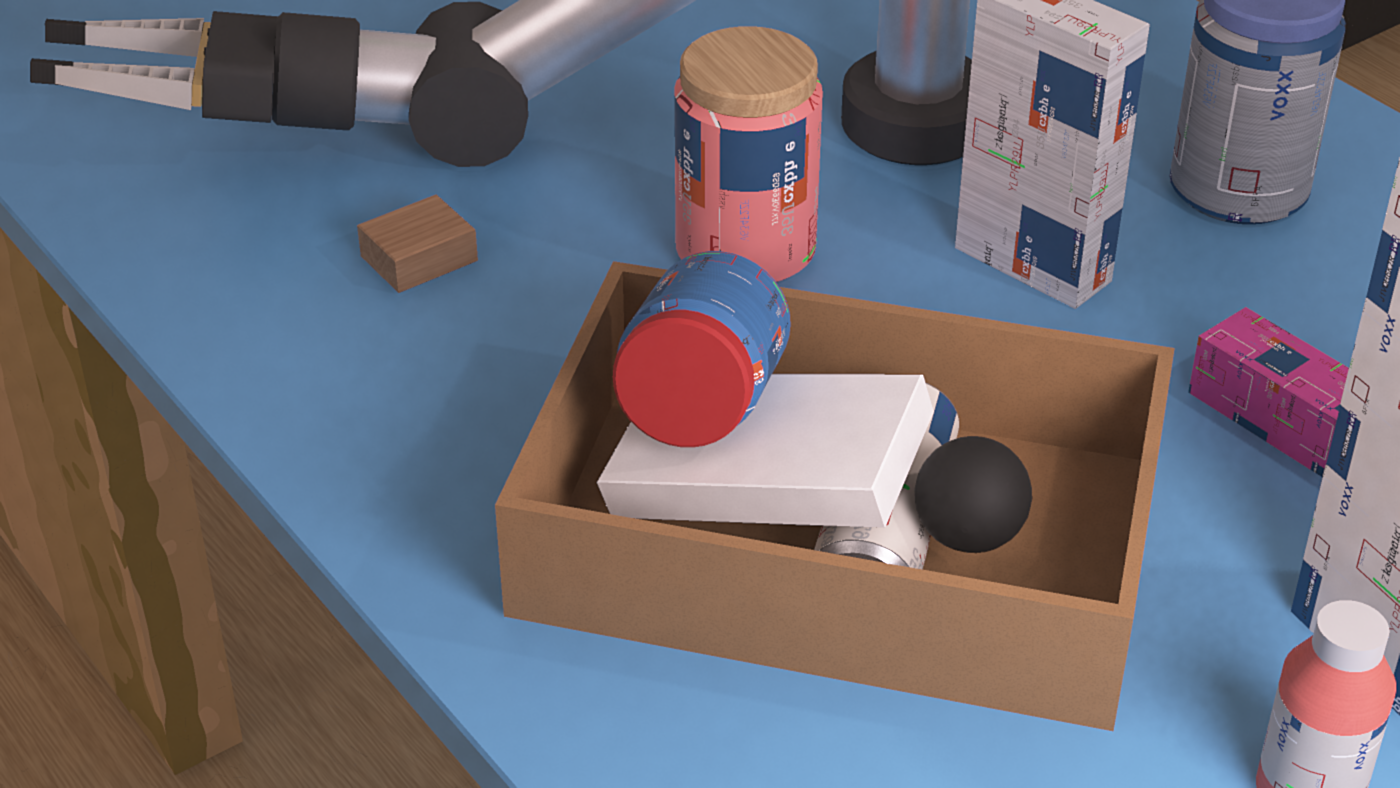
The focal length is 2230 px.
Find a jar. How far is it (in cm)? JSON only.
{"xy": [701, 349], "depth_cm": 106.5}
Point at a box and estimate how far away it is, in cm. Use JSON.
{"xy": [784, 457], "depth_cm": 107.5}
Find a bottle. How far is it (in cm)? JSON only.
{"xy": [1330, 703], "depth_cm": 95.3}
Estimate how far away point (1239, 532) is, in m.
1.149
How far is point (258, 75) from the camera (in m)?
1.336
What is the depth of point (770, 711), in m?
1.055
